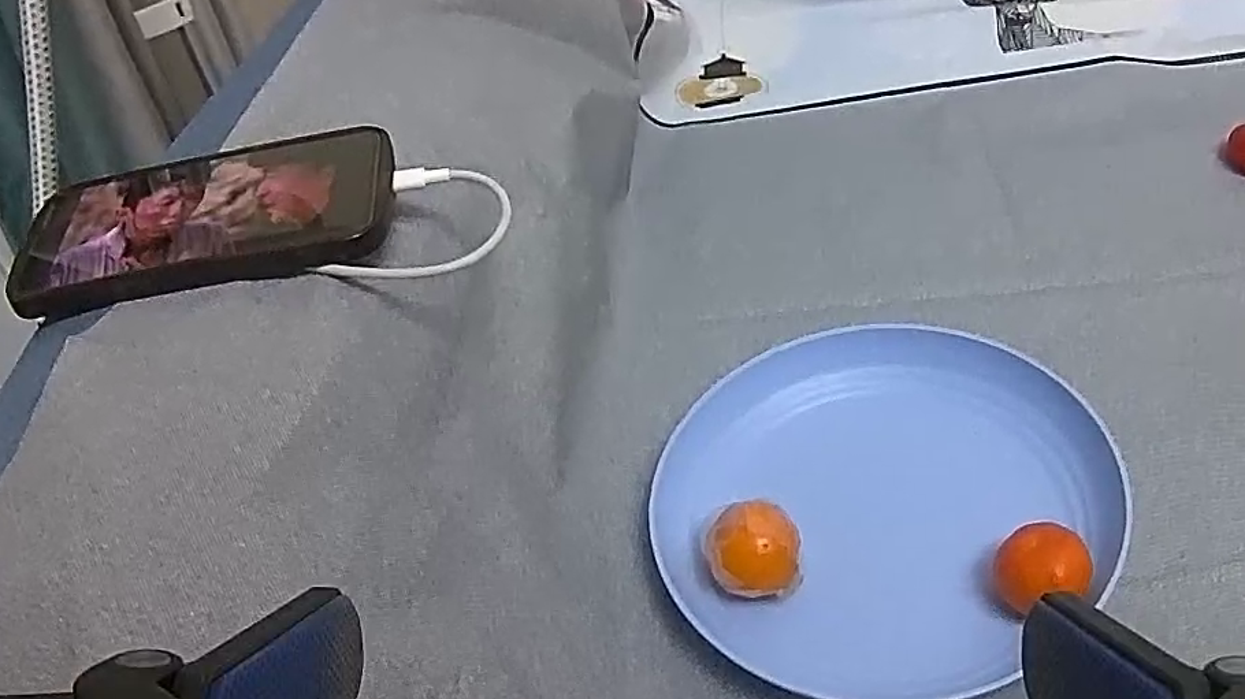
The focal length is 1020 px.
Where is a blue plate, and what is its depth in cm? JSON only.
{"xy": [894, 385], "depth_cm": 46.0}
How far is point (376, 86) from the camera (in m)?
0.437
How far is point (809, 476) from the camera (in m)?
0.432
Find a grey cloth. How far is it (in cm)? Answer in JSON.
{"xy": [251, 480], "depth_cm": 28.6}
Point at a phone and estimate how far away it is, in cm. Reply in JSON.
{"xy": [203, 220], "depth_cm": 35.1}
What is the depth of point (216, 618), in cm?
25.4
